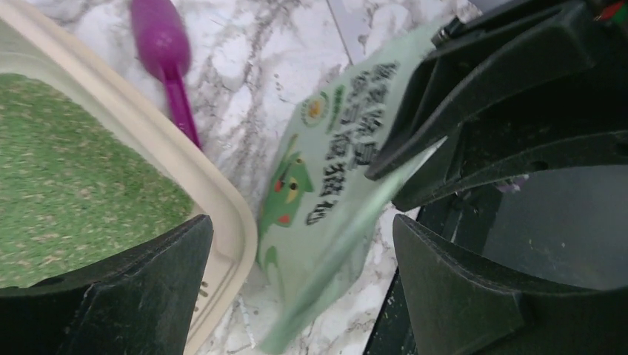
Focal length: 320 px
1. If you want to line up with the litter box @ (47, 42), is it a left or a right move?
Left
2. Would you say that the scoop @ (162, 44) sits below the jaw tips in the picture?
No
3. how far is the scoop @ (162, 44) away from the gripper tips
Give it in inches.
12.3 in
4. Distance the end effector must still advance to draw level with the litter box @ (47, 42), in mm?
133 mm
